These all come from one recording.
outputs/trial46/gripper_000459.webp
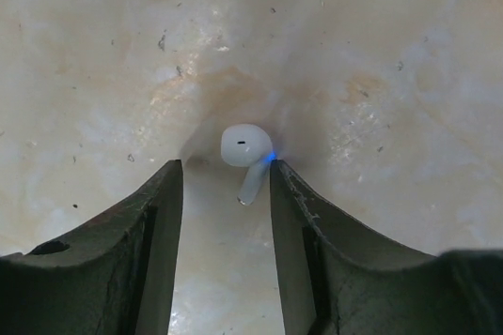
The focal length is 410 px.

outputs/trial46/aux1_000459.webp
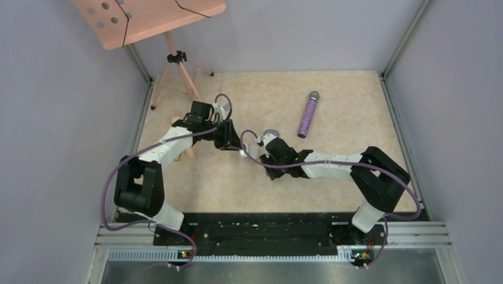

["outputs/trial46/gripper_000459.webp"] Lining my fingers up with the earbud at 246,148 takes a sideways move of 0.007 meters right.
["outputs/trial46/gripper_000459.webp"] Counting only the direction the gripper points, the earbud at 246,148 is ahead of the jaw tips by 0.006 meters.
